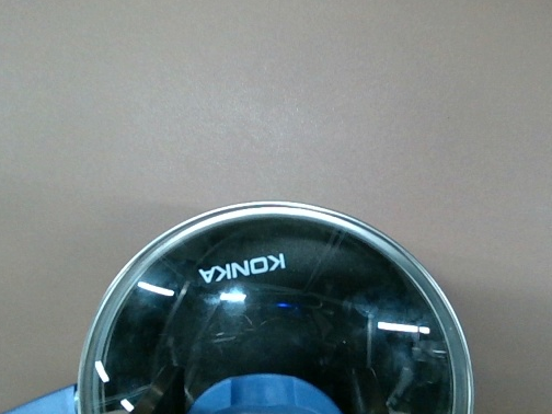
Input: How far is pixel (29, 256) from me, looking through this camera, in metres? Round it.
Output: ~0.28 metres
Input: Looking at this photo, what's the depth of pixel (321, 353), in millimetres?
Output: ~160 millimetres
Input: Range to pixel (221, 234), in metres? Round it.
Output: ~0.17 metres
